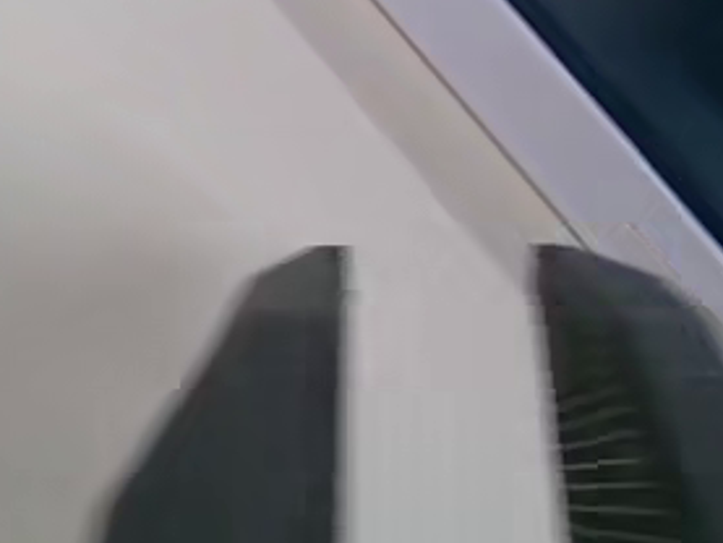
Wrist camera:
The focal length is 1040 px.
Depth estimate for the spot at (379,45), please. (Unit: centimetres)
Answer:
19.7
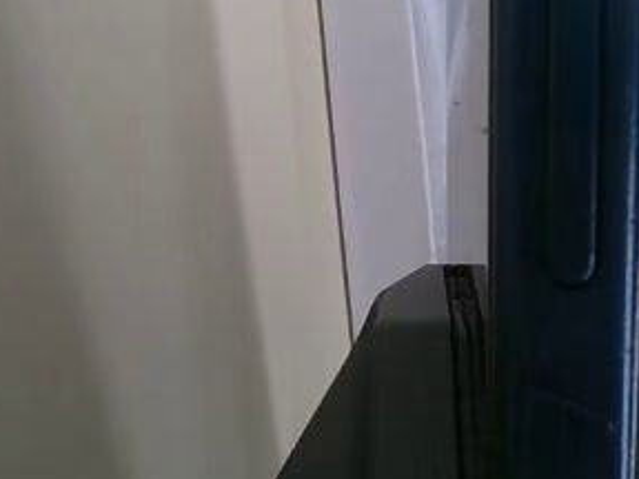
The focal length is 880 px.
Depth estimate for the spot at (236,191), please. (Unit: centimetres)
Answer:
17.0
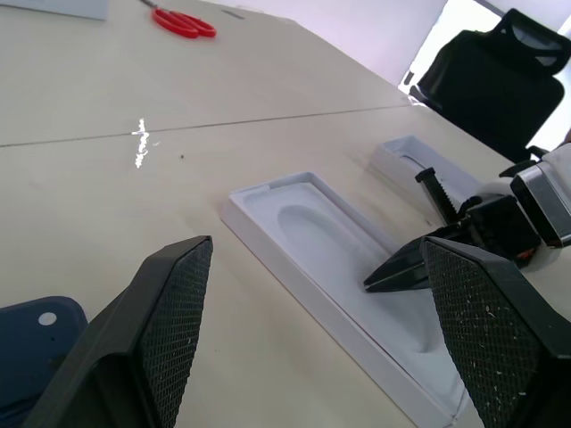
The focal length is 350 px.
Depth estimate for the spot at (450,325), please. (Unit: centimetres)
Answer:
8.7
